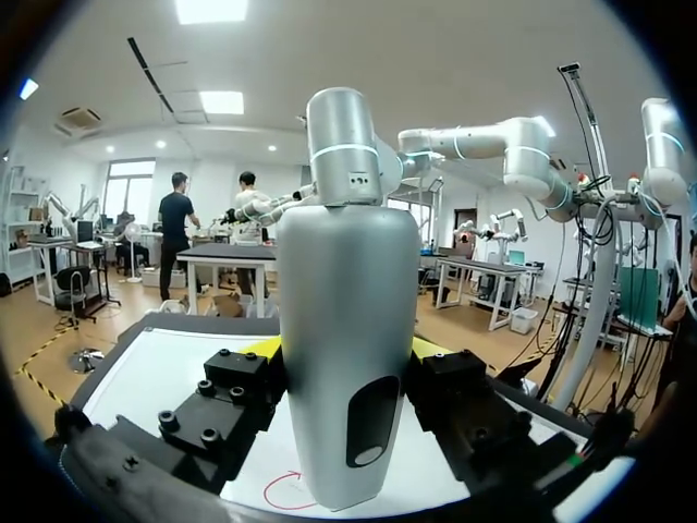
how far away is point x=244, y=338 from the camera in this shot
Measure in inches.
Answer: Approx. 15.9 in
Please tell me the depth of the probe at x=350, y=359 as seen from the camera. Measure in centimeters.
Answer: Approx. 7.4 cm
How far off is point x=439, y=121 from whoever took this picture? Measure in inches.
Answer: Approx. 103.3 in
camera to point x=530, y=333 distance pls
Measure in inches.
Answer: Approx. 82.7 in
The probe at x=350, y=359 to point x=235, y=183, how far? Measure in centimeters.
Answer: Approx. 522.3 cm
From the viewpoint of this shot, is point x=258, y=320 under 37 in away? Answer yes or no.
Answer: Yes
